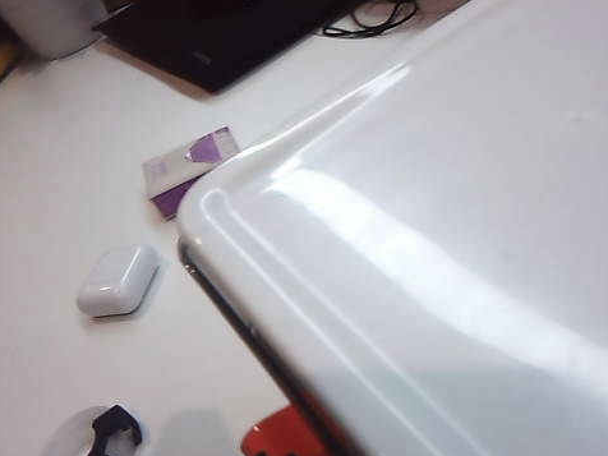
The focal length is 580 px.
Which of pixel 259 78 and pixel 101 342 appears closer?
pixel 101 342

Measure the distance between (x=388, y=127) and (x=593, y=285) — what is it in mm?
71

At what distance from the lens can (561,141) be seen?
0.13m

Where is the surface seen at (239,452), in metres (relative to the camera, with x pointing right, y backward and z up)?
(-0.031, -0.279, -0.109)

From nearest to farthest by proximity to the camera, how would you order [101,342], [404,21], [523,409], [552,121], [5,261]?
[523,409] → [552,121] → [101,342] → [5,261] → [404,21]

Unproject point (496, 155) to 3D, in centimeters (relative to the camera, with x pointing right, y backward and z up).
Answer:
(4.3, -12.9, 1.6)

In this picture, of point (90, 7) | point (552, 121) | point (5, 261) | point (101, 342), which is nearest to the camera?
point (552, 121)

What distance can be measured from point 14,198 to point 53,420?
305 mm

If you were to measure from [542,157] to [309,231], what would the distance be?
0.05 m

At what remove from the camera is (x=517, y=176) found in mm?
122

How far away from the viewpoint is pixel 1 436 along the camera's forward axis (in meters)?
0.34

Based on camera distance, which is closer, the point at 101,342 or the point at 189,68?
the point at 101,342

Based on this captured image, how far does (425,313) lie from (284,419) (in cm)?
4.5

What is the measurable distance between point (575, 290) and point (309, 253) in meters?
0.05

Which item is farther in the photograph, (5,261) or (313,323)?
(5,261)

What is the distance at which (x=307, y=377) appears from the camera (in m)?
0.10

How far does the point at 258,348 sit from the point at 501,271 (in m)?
0.05

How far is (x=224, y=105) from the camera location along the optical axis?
57.7cm

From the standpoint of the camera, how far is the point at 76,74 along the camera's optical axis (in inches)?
31.20

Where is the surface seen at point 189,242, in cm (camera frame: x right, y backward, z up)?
(-2.8, -14.4, -0.3)

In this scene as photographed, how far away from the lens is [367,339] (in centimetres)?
10.2

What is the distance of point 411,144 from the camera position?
0.14 m

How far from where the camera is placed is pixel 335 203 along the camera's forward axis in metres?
0.13
